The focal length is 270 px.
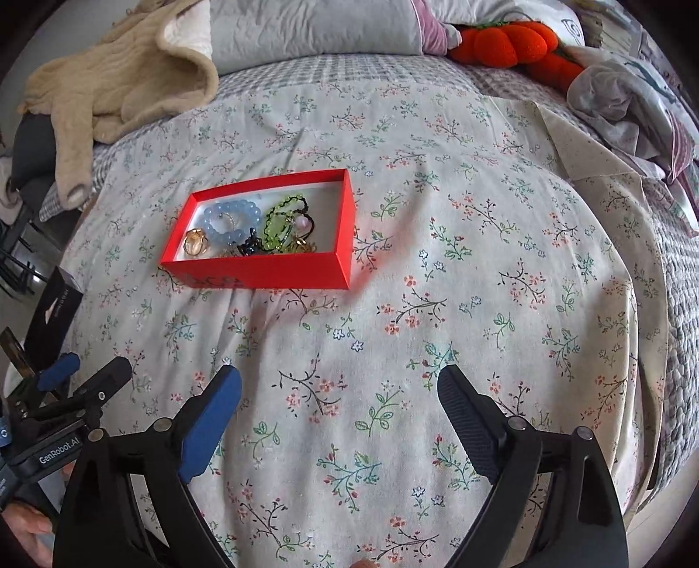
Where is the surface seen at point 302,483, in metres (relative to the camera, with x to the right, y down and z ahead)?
(-0.029, 0.139, 0.163)

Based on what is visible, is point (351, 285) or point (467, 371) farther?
point (351, 285)

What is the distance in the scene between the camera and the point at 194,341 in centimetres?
23.8

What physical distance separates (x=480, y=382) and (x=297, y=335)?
15.6 centimetres

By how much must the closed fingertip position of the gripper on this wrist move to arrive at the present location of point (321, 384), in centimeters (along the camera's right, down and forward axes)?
(-1.7, 3.3, 7.3)

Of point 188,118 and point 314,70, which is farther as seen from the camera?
point 314,70

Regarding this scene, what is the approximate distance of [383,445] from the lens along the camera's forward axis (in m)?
0.173

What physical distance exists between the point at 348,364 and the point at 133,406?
236 mm

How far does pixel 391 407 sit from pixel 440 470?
65mm

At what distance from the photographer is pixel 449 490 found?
0.494 feet

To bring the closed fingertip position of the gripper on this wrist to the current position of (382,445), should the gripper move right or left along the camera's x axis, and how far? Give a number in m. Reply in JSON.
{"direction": "right", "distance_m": 0.029}

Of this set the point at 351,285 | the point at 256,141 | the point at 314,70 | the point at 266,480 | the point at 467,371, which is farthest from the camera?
the point at 314,70

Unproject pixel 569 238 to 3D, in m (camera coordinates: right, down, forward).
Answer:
(0.265, -0.066, 0.224)

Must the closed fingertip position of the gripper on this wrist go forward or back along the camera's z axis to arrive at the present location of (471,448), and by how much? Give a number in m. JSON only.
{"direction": "back", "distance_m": 0.054}

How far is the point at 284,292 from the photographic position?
24.3 cm

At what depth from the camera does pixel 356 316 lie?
221mm

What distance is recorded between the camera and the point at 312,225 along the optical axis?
0.221 meters

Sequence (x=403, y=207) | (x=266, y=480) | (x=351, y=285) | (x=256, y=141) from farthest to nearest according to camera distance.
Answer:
(x=256, y=141) > (x=403, y=207) > (x=351, y=285) > (x=266, y=480)

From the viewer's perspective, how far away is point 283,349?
0.708 ft

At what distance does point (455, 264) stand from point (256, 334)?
0.193 metres

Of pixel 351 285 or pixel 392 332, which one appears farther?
pixel 351 285

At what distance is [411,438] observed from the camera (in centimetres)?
17.4

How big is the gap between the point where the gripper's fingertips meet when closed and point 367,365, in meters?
0.082

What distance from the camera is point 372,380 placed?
0.656 feet

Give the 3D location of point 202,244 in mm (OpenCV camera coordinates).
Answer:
(-137, -51, 236)

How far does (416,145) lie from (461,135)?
96 mm

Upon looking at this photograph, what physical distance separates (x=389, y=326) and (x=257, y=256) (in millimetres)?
118
